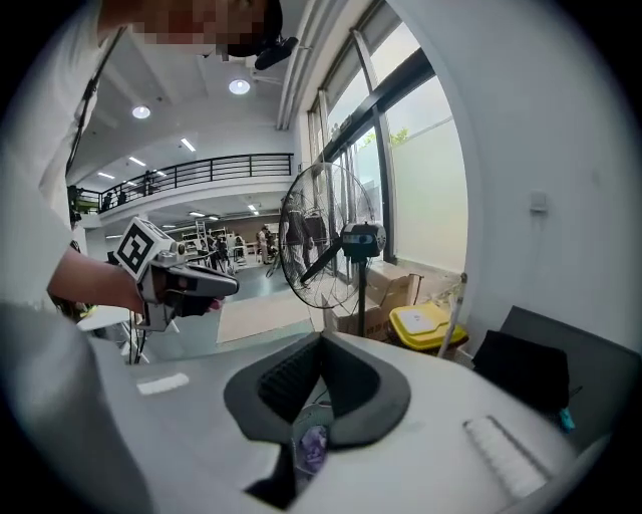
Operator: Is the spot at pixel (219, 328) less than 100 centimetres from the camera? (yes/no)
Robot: No.
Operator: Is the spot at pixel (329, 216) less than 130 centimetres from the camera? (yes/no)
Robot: Yes.
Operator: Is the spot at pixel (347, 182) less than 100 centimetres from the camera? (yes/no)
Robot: Yes.
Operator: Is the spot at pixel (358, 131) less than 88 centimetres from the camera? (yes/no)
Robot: No.
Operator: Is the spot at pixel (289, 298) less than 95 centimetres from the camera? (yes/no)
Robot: No.
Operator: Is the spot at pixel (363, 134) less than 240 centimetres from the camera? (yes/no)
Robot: Yes.
